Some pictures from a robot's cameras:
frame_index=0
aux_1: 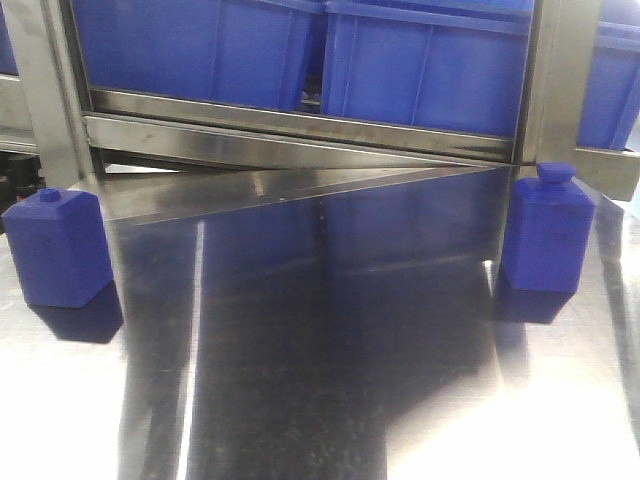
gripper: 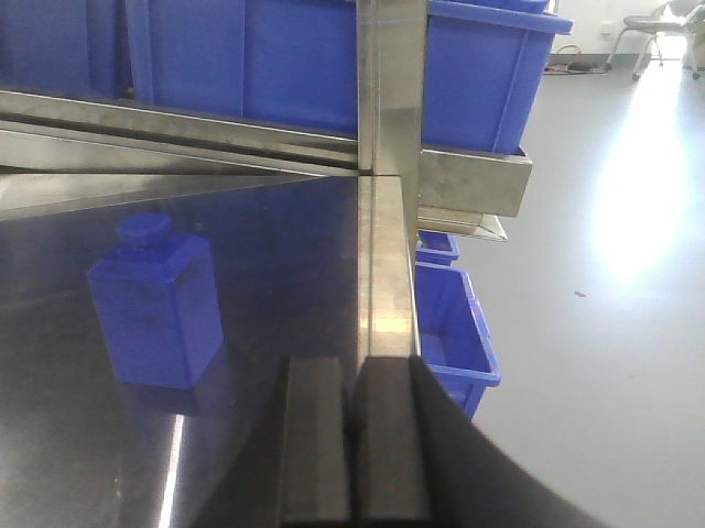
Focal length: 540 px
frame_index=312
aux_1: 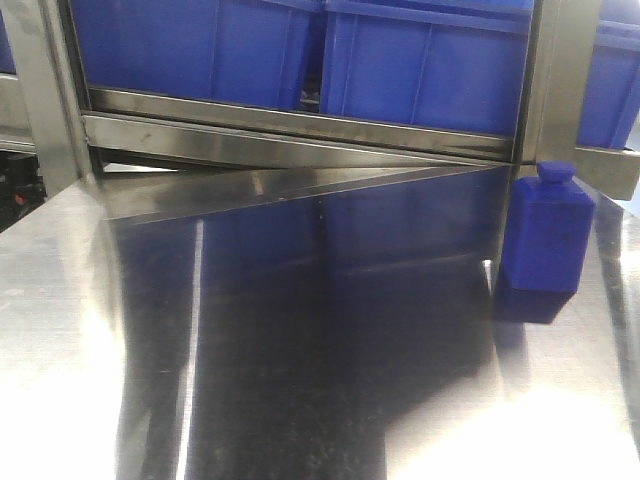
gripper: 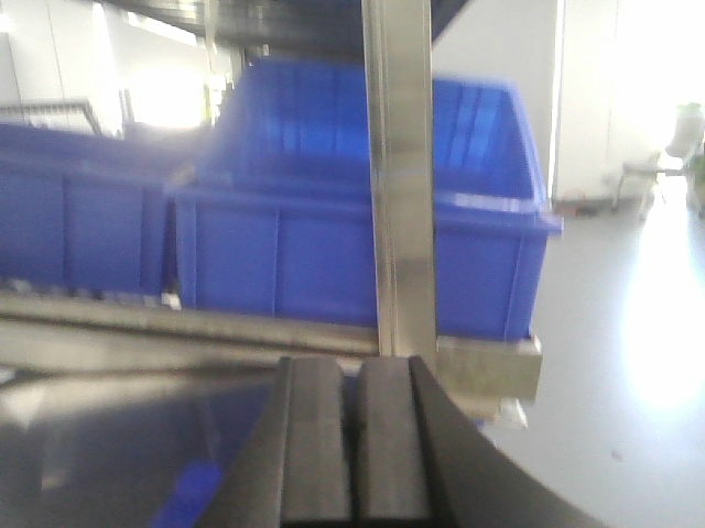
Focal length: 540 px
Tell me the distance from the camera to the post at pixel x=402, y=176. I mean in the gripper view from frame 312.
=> Maybe 55.7 centimeters.
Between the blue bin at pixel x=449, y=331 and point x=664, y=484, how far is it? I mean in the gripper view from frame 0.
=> Somewhere around 49.2 centimeters.
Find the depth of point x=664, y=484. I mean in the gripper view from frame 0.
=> Its depth is about 103.5 centimeters.
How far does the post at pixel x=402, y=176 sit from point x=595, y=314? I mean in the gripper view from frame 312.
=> Around 238.5 centimeters.
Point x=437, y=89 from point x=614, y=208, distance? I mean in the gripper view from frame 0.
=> About 183.9 centimeters.
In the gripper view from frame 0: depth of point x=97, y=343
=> It's 31.8 centimeters away.
